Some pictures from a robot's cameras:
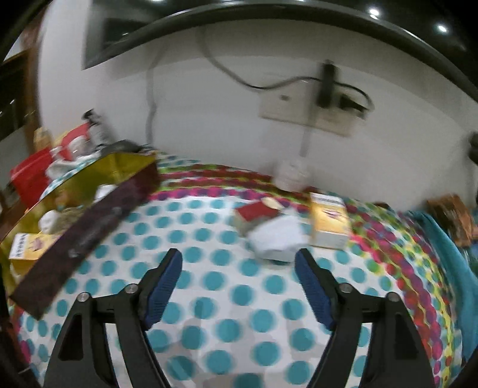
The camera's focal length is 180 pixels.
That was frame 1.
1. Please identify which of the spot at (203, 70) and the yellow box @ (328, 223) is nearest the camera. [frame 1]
The yellow box @ (328, 223)
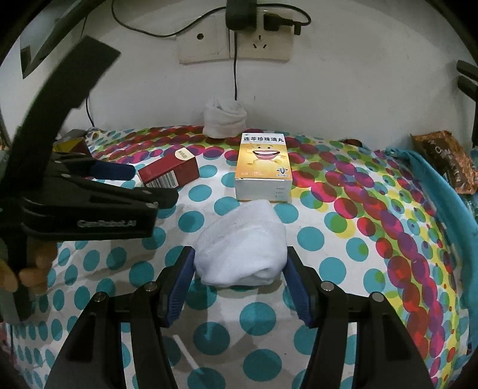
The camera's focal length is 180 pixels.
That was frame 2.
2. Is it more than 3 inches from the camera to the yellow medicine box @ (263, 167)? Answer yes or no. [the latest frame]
Yes
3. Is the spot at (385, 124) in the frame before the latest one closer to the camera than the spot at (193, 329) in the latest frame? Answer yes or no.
No
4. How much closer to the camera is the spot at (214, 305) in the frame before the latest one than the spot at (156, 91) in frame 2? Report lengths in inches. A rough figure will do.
4 inches
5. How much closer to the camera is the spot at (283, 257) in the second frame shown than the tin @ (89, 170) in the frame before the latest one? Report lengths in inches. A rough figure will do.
8 inches
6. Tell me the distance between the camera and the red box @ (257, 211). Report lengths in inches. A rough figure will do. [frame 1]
Around 9 inches
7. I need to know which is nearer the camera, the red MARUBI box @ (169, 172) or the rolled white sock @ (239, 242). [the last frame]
The rolled white sock
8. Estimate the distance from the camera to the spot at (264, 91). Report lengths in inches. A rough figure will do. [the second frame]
Around 9 inches
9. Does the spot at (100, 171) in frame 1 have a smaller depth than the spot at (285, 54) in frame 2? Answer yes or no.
No
